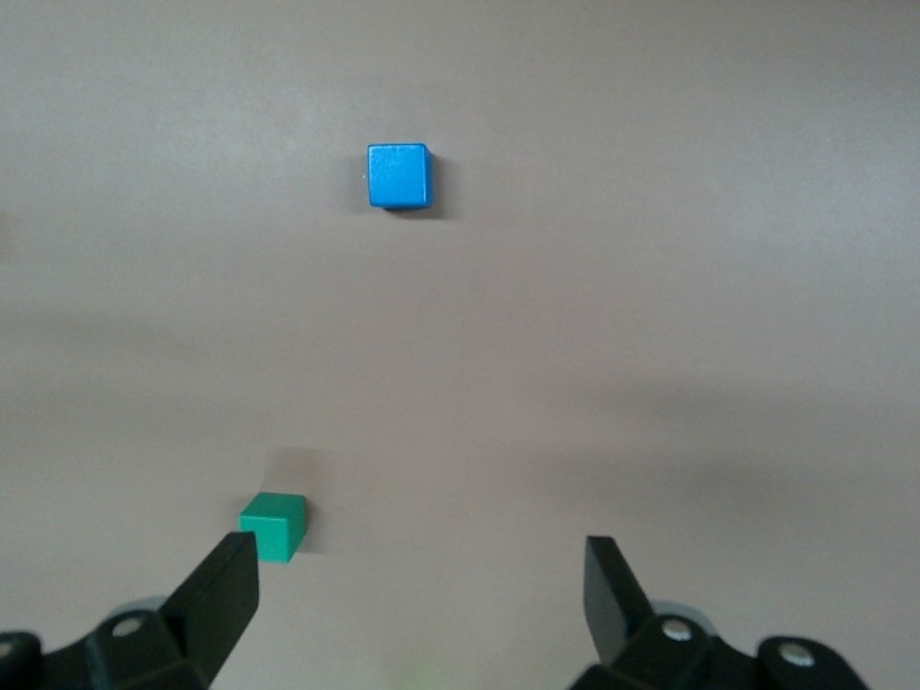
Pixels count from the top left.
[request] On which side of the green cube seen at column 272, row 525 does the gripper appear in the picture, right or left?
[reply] Right.
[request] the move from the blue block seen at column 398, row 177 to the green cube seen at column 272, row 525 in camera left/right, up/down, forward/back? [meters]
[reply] 0.133 m to the left, 0.316 m down, 0.076 m forward.
